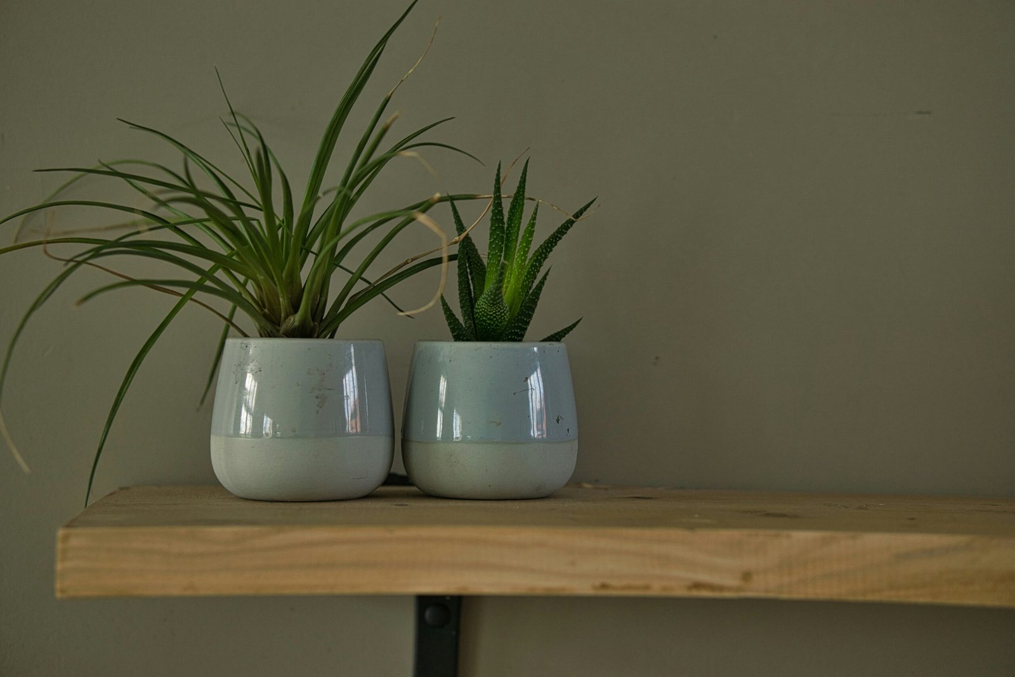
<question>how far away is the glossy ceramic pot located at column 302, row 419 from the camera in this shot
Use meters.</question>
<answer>About 0.605 m from the camera.</answer>
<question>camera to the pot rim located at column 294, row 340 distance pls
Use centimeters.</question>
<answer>It's roughly 61.1 cm from the lens.</answer>
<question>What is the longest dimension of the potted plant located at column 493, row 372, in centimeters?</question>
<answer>Looks like 17.9 cm.</answer>
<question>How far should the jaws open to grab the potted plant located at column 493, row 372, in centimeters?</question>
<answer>Close to 8.4 cm.</answer>
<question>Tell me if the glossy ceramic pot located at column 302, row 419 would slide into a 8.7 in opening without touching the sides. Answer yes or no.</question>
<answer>yes</answer>
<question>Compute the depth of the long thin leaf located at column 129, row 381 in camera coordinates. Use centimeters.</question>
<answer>That's 60.2 cm.</answer>
